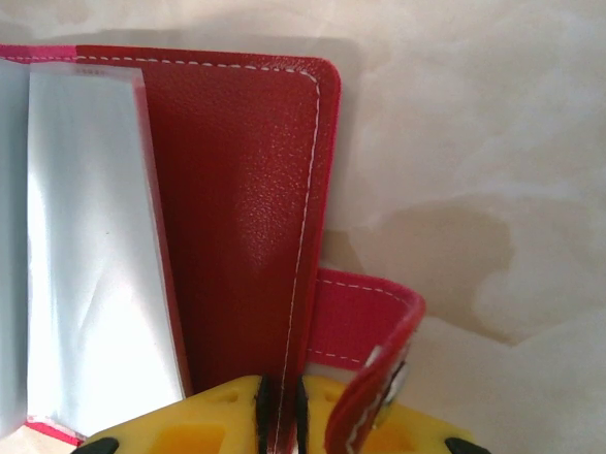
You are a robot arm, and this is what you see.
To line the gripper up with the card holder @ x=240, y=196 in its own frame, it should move 0.4 in left and 1.7 in up.
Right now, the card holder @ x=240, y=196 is 1.8 in from the gripper tips.
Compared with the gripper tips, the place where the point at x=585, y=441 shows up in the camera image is lower.
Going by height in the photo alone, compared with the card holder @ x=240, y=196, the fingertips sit lower.
